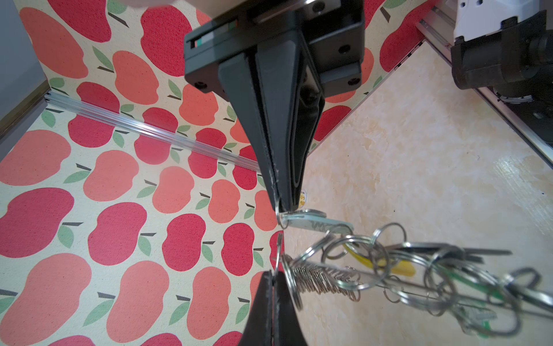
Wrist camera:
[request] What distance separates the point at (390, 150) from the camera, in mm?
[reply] Somewhere near 493 mm.
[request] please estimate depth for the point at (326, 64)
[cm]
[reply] Maybe 11.6 cm.
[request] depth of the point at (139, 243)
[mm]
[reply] The depth is 630 mm.
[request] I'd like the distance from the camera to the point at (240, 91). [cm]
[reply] About 10.1 cm.
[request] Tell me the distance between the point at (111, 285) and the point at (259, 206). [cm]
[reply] approx 55.4 cm
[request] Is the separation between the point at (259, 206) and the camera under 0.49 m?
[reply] no
